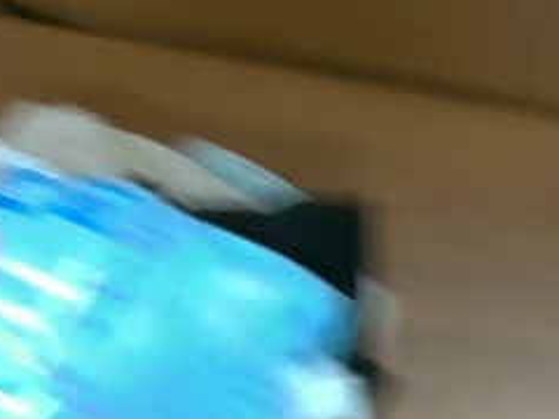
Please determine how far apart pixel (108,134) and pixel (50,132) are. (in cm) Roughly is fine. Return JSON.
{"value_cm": 4}
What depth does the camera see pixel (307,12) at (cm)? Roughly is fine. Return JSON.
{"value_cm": 50}
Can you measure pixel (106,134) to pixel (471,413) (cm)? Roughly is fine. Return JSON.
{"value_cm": 28}
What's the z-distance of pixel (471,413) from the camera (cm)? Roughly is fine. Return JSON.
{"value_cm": 46}
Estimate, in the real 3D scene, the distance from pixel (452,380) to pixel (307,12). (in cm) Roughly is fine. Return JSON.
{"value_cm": 25}
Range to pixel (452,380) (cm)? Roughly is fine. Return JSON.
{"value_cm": 47}
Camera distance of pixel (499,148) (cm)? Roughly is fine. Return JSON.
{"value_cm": 53}
